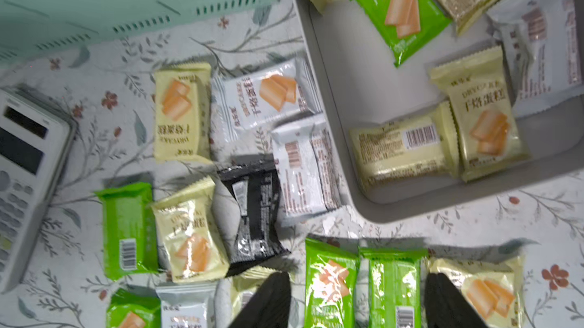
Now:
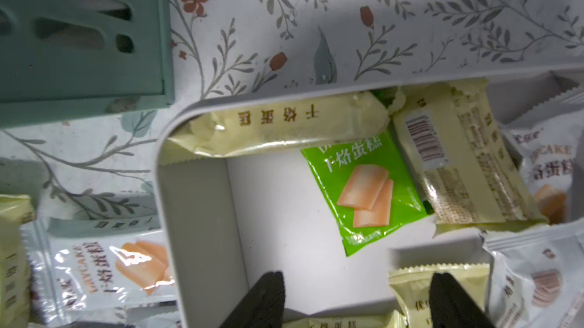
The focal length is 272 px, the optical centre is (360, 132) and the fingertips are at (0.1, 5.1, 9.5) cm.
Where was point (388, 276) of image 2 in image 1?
[430, 73]
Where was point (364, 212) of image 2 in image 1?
[403, 26]
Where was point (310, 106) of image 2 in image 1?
out of view
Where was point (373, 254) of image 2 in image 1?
[417, 67]
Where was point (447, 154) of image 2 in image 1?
out of view
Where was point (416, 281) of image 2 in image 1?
[450, 72]
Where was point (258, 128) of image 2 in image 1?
out of view
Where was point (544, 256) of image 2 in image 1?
[529, 6]
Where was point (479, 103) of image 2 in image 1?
out of view
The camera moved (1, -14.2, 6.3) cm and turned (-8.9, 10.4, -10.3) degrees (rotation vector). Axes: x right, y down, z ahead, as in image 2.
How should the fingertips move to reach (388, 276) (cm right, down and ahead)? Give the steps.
Same point in image 1: (430, 73)
Lens distortion: small
Corrected for the turn = (430, 73) rotated by (8.9, -10.4, 10.3) degrees = (394, 39)
Disparity in y = 39 - 276 = -237 px
Pixels from centre = 39 - 132 = -93 px
Depth = (focal length · move down - pixels from centre · move ahead) / disparity = (272 · (-14.2) - (-93) · 6.3) / (-237) = (-3862.4 - (-585.9)) / (-237) = -3276.5 / (-237) = 13.8 cm
Right of the camera ≈ 1.4 cm
Down from the camera ≈ 6.8 cm
Offset = (right, down, depth) - fingertips = (1.4, 6.8, 13.8) - (0.1, 5.1, 9.5) = (1.3, 1.7, 4.3) cm
Is that point where the fingertips would close? no
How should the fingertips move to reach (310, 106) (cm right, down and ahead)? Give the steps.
Same point in image 1: out of view, so can't triangulate
Estimated depth ≈ 8.8 cm
Right of the camera = (x - centre x) · depth / focal length = (310 - 360) · 8.8 / 272 = -1.6 cm
Down from the camera = (y - centre y) · depth / focal length = (106 - 132) · 8.8 / 272 = -0.8 cm
Offset = (right, down, depth) - fingertips = (-1.6, -0.8, 8.8) - (0.1, 5.1, 9.5) = (-1.7, -5.9, -0.7) cm
Is that point where the fingertips would close? no
